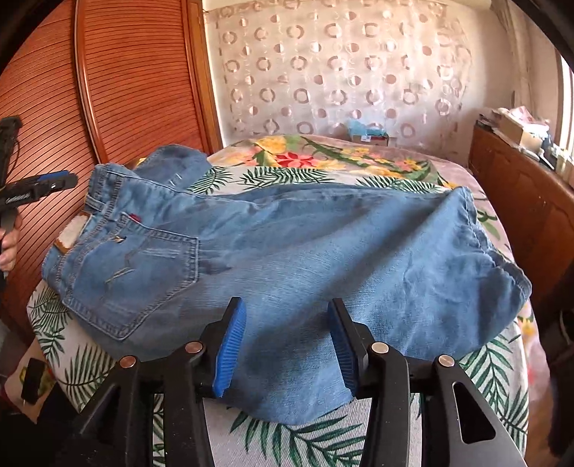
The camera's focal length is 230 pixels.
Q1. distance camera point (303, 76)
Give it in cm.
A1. About 175.5 cm.

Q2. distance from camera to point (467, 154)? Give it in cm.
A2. Around 156.3 cm.

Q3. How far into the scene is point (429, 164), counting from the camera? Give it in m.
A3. 1.144 m from the camera.

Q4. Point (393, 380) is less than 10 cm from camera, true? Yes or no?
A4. yes

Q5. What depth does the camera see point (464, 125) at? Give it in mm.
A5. Approximately 1446 mm.

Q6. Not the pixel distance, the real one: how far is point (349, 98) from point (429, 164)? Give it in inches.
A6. 39.9 in

